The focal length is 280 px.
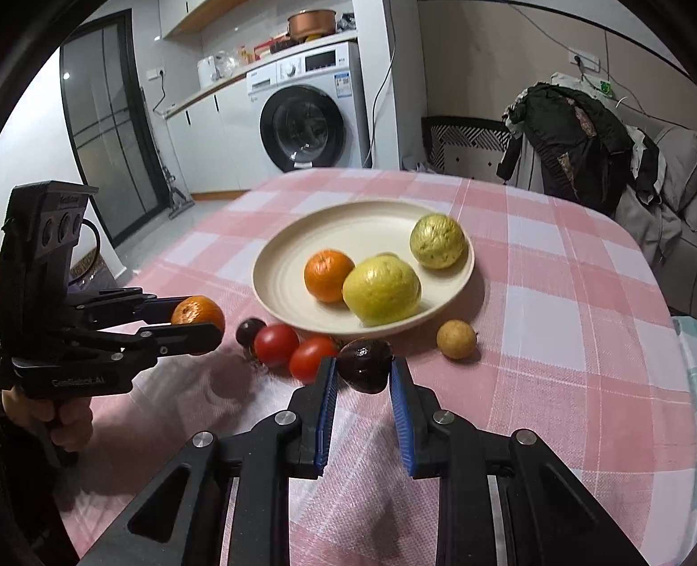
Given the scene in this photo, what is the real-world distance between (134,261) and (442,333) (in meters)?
2.09

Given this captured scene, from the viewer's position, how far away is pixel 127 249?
5.558ft

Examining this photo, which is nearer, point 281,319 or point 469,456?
point 469,456

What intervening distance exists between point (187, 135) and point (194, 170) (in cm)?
31.8

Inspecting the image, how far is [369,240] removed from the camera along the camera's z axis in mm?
285

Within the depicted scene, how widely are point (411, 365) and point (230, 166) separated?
1.89m

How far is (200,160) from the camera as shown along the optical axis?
1.72m

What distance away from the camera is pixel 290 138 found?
124.8 centimetres

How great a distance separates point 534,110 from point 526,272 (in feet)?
2.33

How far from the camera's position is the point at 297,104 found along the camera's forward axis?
1119 mm

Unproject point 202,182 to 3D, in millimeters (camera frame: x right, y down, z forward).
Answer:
(-1169, -815, 1874)

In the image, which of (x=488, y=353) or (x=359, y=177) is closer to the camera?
(x=488, y=353)

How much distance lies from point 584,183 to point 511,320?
66.5 cm

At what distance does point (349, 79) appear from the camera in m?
0.88

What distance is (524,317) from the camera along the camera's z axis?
183 millimetres

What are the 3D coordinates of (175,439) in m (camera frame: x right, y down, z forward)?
(-0.127, 0.110, 0.145)

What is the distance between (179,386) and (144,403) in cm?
4.3

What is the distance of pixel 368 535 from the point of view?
0.09 meters

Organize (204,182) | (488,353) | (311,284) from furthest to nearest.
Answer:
1. (204,182)
2. (311,284)
3. (488,353)

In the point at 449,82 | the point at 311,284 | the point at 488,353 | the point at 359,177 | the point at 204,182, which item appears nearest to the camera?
the point at 488,353

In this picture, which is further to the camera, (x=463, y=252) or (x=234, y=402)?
(x=463, y=252)

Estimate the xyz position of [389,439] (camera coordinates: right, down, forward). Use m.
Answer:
(0.022, 0.088, 0.136)

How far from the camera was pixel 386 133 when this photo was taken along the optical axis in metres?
1.02
